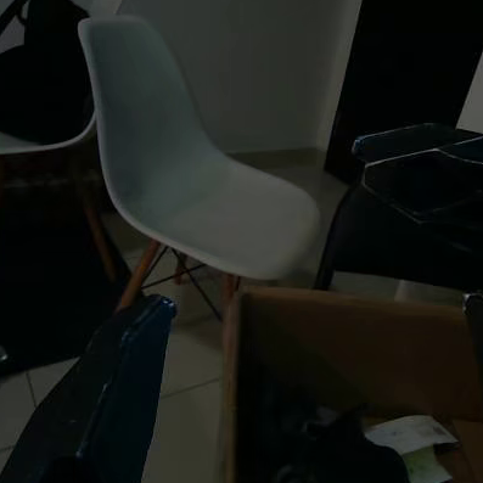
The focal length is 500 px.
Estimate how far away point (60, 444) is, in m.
0.066
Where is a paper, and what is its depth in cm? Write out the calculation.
Location: (405, 434)
Opposite edges: (406, 418), (414, 451)
Apparent size = √((414 − 406)² + (451 − 418)²) = 34 px
Actual size ≈ 4.4 cm
Depth = focal length × actual size / apparent size = 500 × 4.4 / 34 = 64.7 cm
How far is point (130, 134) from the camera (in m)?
0.982
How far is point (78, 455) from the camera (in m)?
0.065
